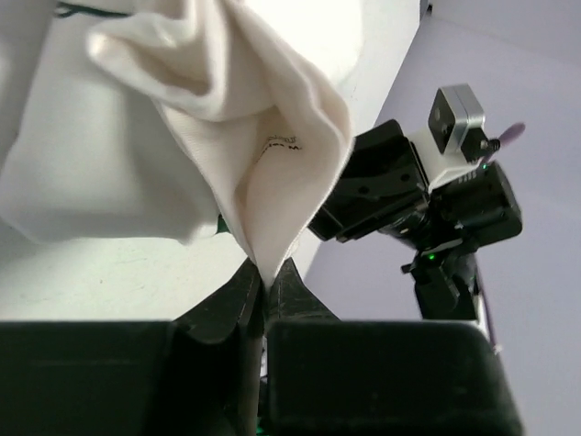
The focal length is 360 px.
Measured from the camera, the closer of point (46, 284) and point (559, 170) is point (46, 284).
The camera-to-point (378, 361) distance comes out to three centimetres.
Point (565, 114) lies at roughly seventy centimetres from the camera.
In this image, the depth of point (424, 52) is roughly seventy-six centimetres.
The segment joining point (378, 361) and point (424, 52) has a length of eighty-six centimetres.
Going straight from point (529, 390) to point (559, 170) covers forty-seven centimetres.
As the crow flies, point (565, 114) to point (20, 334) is eighty-nine centimetres.
